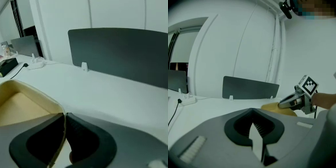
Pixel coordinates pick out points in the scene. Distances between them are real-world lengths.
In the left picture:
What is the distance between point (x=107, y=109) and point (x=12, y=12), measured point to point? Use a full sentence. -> The vector from point (x=107, y=109) to point (x=12, y=12) has a length of 184.1 centimetres.
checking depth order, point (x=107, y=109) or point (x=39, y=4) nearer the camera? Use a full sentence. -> Comparing how far point (x=107, y=109) and point (x=39, y=4) are from the camera, the nearer is point (x=107, y=109).
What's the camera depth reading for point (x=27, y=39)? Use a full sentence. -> The distance from the camera to point (x=27, y=39) is 67.6 centimetres.
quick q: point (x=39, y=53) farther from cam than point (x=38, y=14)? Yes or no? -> yes
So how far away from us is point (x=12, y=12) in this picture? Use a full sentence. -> The z-distance from the camera to point (x=12, y=12) is 82.7 centimetres.
